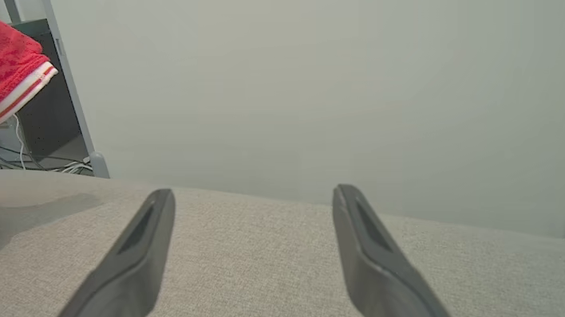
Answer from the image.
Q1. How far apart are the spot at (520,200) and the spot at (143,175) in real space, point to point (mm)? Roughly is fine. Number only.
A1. 691

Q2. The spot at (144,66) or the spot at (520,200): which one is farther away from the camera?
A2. spot at (144,66)

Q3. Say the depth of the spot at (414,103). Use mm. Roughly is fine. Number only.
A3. 583

